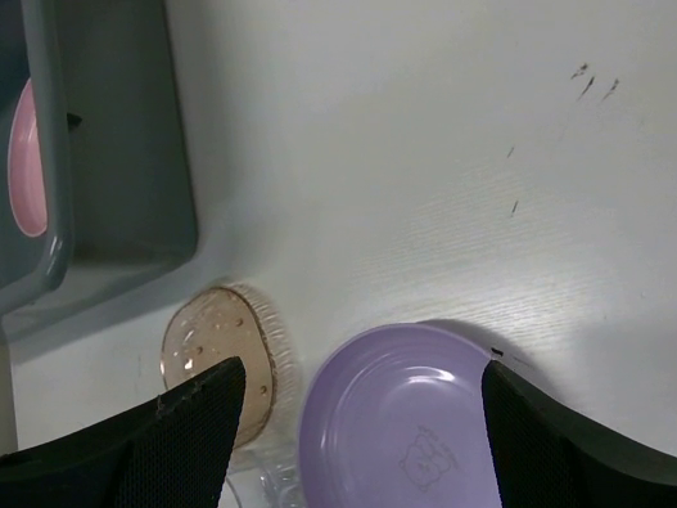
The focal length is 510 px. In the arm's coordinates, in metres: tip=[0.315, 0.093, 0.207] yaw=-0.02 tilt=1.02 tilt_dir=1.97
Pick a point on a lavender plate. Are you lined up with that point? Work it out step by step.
Lavender plate: at (397, 472)
Going straight down, the gripper lands at: (551, 342)
Offset right in the picture ≈ -0.109 m
Offset up in the picture ≈ -0.096 m
Picture right, in the arm's axes = (cos(yaw), sin(yaw)) = (cos(-0.02), sin(-0.02)) = (1.000, -0.020)
Picture up, in the arm's axes = (-sin(yaw), cos(yaw)) = (0.020, 1.000)
Move = offset right × picture right + offset up × picture up = -0.109 × (1.000, -0.020) + (-0.096) × (0.020, 1.000) = (-0.111, -0.094) m
Goal = tip + move = (0.315, 0.093) + (-0.111, -0.094) = (0.204, -0.001) m
Distance to move = √((-0.111)² + (-0.094)²) = 0.145 m
Lined up (within 0.02 m)? 0.145 ≥ 0.02, so no
